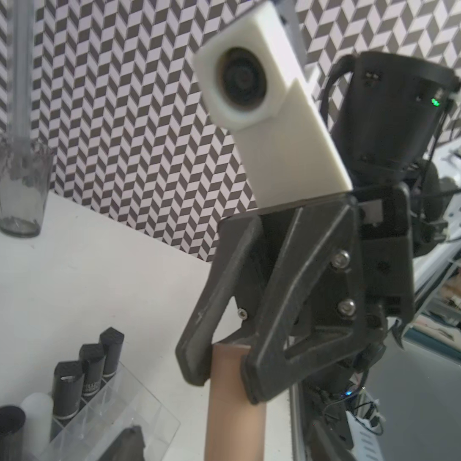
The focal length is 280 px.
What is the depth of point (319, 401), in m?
0.398
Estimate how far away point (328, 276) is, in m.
0.129
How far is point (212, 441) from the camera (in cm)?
9.8
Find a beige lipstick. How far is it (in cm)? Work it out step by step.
Pixel: (232, 421)
Edge pixels: (206, 425), (265, 428)
Apparent size = sqrt((265 - 206)^2 + (428 - 425)^2) = 59 px
Actual size ≈ 2.0 cm
Depth = focal length * actual size / apparent size = 280 * 2.0 / 59 = 9.5 cm
